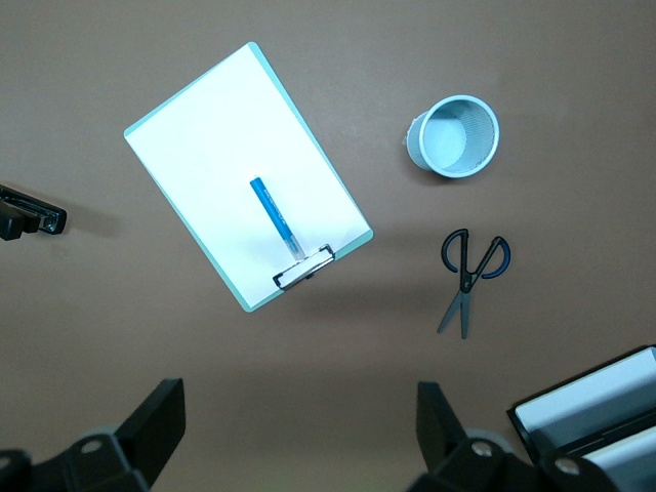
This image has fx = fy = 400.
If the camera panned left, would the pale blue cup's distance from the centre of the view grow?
yes
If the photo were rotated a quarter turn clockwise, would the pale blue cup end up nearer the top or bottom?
bottom
